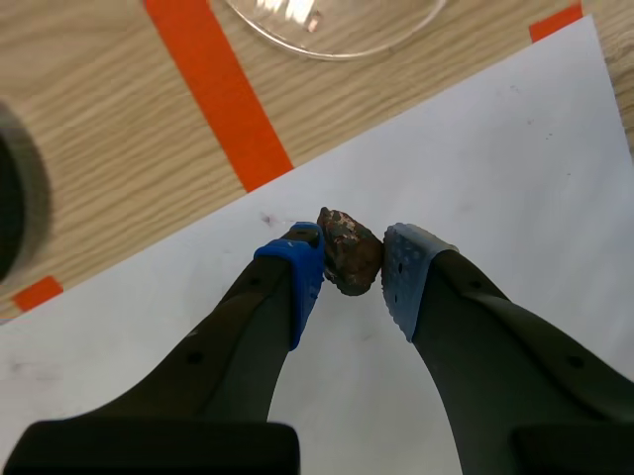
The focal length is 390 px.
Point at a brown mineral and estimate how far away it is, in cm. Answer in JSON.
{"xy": [349, 252], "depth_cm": 14.1}
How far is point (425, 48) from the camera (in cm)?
13.6
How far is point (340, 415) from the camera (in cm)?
16.8
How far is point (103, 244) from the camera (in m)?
0.15
